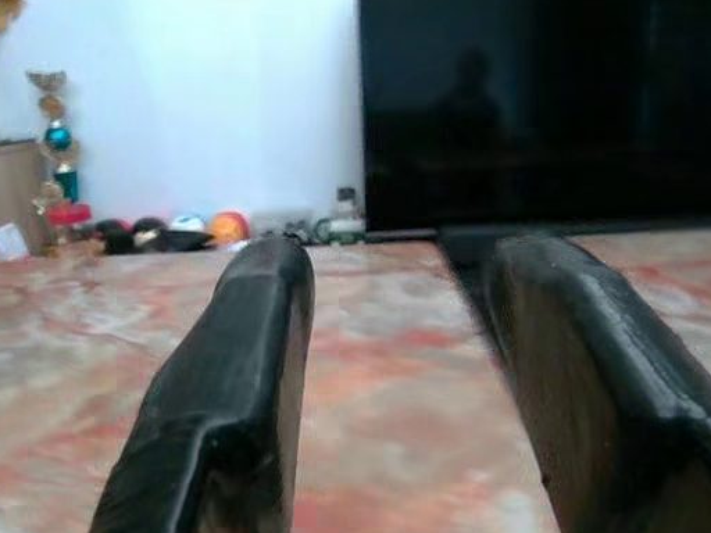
Input: Compare the point at <3, 522> with the point at <374, 308>: which one is closer to the camera?
Output: Closer: the point at <3, 522>
Input: I need to know which is nearer the camera, the point at <54, 532> or the point at <57, 381>.
Output: Should be the point at <54, 532>.
Input: What distance separates the point at <374, 308> from the point at <107, 386>? No need to be exact.
Output: It comes to 29 centimeters.
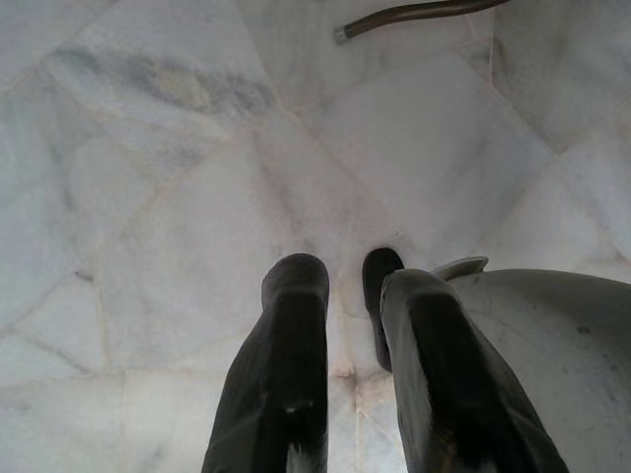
Input: What distance separates the point at <374, 413> from the point at <59, 145>? No need to be exact.
Output: It comes to 69 centimeters.
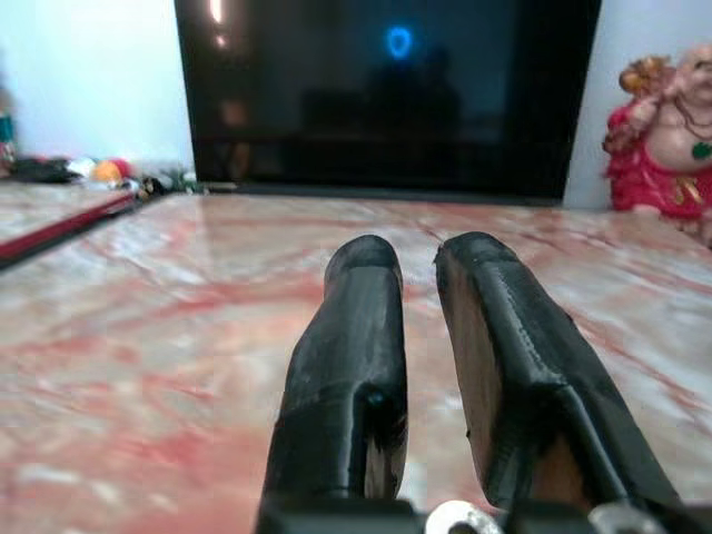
Input: What distance separates the point at <193, 490> from the point at <639, 88>? No need to be exact.
Output: It comes to 127 centimeters.
